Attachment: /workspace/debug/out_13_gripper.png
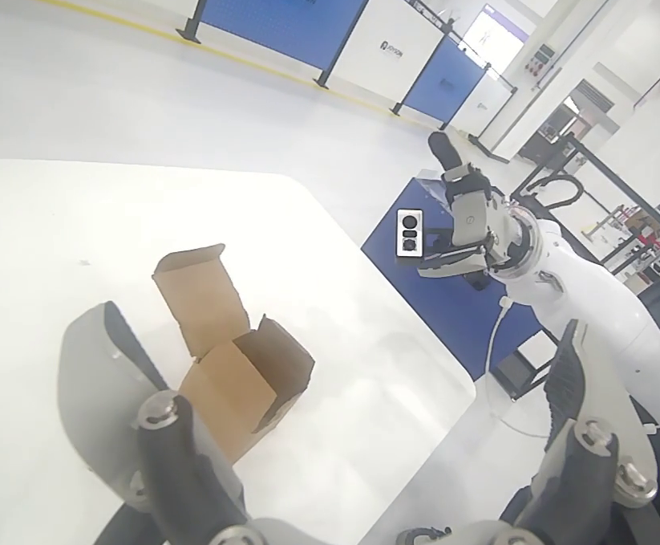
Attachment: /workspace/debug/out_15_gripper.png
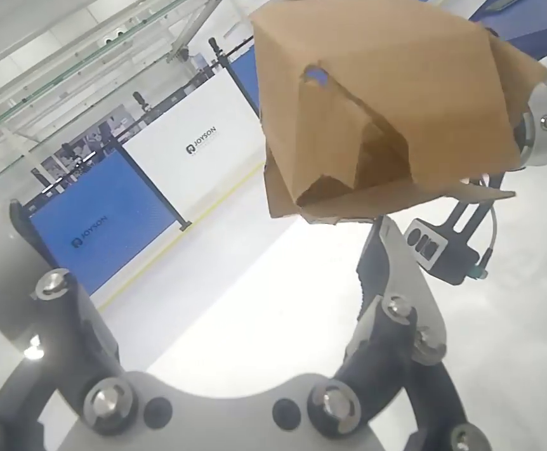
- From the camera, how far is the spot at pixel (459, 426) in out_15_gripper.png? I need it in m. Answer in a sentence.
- It's 0.07 m away.
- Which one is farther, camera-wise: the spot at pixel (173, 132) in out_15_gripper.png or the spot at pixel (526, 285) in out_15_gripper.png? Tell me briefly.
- The spot at pixel (173, 132) in out_15_gripper.png.
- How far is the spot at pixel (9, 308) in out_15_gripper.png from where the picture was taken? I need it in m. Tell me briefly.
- Approximately 0.07 m.
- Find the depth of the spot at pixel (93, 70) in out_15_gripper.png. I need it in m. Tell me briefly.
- Depth: 4.58 m.
